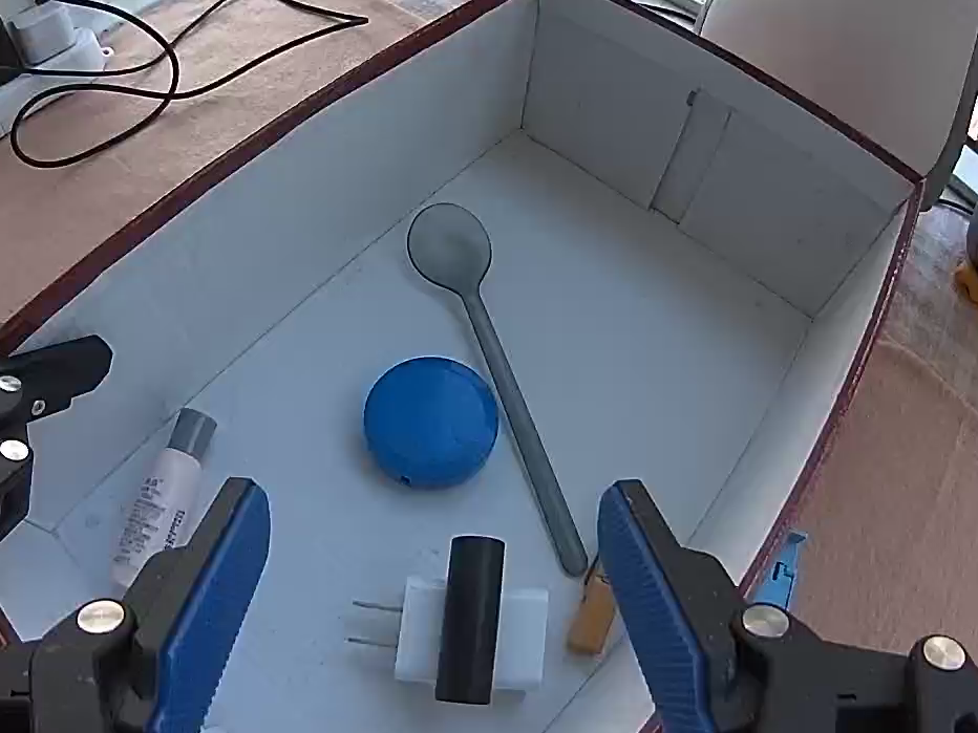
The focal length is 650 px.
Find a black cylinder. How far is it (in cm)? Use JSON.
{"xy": [477, 558], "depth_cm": 18.2}
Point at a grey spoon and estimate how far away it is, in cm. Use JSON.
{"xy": [448, 245], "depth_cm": 28.6}
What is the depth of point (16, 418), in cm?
13.7
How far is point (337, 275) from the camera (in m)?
0.285
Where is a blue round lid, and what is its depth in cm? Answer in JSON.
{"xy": [430, 411], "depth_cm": 23.6}
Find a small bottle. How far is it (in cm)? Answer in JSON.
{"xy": [163, 515], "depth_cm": 20.8}
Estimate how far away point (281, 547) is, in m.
0.222
